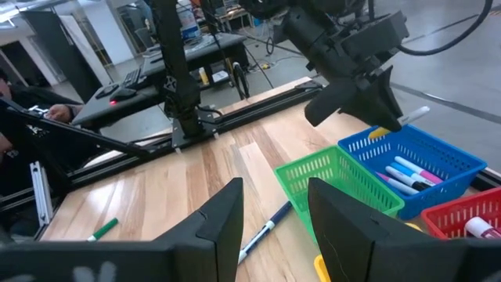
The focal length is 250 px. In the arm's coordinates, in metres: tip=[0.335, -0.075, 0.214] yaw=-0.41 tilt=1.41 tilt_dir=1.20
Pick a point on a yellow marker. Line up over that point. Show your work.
Yellow marker: at (408, 118)
Going straight down, the gripper lands: below the image
Error right in the image ≈ 0.172 m
Error up in the image ≈ 0.212 m
Image right, in the arm's axes = (cos(yaw), sin(yaw)) = (cos(-0.41), sin(-0.41)) = (0.917, -0.399)
Image up, in the arm's axes = (-sin(yaw), cos(yaw)) = (0.399, 0.917)
Move = error right * image right + error up * image up = 0.172 * (0.917, -0.399) + 0.212 * (0.399, 0.917) = (0.242, 0.126) m
Target = tip + move = (0.335, -0.075) + (0.242, 0.126) = (0.577, 0.051) m
Length of the move = sqrt(0.242^2 + 0.126^2) = 0.273 m
Lined up before moving (within 0.02 m)? 0.273 >= 0.02, so no
